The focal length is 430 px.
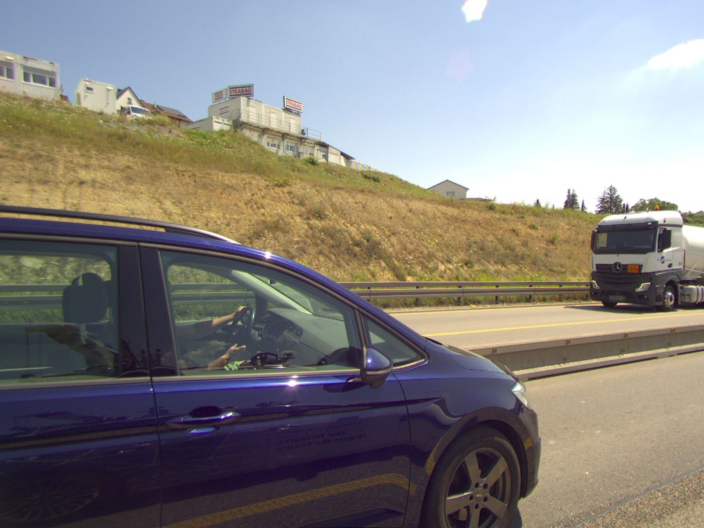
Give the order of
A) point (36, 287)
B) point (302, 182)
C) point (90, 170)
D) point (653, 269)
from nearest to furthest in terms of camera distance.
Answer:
1. point (36, 287)
2. point (653, 269)
3. point (90, 170)
4. point (302, 182)

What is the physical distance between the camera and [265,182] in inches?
925

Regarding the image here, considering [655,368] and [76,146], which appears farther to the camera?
[76,146]

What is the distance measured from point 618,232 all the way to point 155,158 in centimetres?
2192

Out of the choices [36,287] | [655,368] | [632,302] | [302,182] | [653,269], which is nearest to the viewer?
[36,287]

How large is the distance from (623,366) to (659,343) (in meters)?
1.89

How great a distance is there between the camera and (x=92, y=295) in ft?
4.93

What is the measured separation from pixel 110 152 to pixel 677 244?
24.9 metres

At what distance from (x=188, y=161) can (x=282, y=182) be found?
195 inches

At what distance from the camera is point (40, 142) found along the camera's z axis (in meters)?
19.9

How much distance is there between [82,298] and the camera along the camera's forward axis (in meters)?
1.48

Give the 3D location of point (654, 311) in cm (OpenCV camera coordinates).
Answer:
(1028, 154, 1444)

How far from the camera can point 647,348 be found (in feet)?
23.7

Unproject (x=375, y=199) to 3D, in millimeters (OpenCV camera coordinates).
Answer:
(1469, -3749, 26355)

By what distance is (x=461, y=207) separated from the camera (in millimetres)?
30215

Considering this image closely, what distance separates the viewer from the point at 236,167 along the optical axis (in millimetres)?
24065

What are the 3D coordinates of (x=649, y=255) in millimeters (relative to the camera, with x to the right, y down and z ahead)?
(10991, -288, 15733)

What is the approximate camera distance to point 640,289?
52.3 feet

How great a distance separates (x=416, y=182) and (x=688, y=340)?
175 ft

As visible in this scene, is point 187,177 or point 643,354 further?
point 187,177

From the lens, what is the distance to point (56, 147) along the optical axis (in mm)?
19961

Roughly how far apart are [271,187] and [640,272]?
57.3 feet

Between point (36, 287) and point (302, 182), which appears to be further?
point (302, 182)
